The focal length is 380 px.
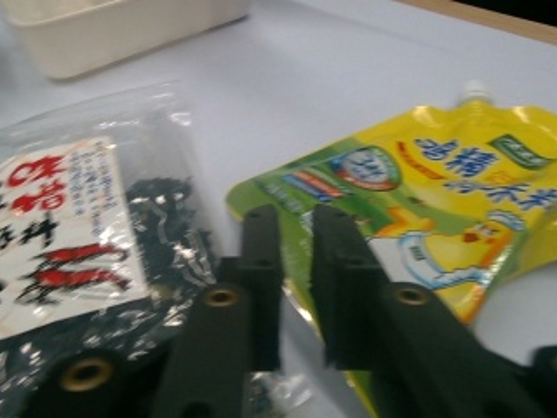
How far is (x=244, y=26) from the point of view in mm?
369

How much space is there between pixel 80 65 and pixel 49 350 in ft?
0.834

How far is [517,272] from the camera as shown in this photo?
6.92 inches

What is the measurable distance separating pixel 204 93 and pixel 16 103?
0.486 ft

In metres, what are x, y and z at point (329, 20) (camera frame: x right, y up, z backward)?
(0.050, 0.187, -0.377)

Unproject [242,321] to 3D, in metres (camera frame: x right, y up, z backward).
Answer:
(-0.006, -0.019, -0.064)

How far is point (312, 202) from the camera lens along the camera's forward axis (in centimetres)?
18.5

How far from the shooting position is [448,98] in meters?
0.283

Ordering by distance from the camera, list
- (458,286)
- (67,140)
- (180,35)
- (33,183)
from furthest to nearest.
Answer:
(180,35)
(67,140)
(33,183)
(458,286)

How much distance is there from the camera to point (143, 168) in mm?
237

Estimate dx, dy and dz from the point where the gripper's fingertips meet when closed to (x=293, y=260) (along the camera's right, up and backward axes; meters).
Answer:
(0.002, -0.014, -0.051)

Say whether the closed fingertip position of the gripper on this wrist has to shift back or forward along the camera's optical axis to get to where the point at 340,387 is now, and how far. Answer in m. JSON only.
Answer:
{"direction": "forward", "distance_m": 0.039}

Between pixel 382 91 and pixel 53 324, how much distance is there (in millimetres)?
260

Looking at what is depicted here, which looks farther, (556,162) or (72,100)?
(72,100)

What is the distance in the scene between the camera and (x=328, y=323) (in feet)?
0.282

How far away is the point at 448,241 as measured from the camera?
0.562ft

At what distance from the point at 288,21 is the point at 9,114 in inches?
10.31

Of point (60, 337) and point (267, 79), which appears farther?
point (267, 79)

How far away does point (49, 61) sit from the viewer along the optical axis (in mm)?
287

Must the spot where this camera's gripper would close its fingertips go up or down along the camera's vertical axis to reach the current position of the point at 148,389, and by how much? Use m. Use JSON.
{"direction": "down", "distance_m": 0.021}

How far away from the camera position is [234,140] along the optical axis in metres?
0.254

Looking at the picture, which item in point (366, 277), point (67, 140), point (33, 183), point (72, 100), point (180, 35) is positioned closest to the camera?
point (366, 277)

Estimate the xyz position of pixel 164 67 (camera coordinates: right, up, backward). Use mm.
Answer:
(-98, 121, -318)

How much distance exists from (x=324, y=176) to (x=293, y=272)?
0.062 metres

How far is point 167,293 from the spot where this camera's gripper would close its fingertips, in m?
0.065

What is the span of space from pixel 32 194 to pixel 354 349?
0.578ft

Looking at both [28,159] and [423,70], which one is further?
[423,70]
